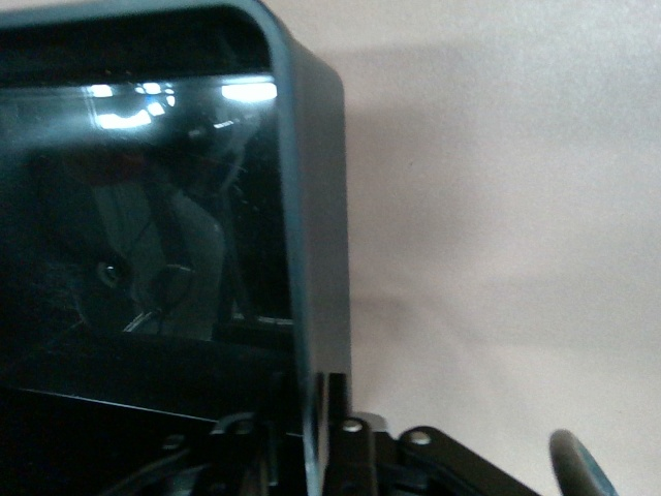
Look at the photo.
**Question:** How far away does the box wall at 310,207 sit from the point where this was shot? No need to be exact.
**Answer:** 0.11 m

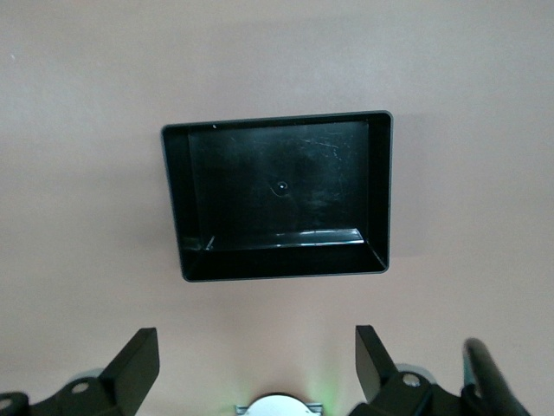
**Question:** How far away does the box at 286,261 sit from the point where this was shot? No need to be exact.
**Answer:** 0.56 m

